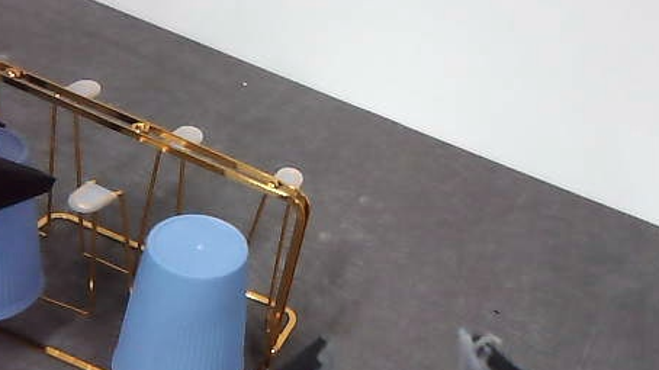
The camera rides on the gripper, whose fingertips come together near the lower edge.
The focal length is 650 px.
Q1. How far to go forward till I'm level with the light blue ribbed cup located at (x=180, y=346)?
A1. 212 mm

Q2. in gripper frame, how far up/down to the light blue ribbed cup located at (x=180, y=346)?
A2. 128 mm down

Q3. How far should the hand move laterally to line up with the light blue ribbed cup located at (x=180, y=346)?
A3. 131 mm to the left

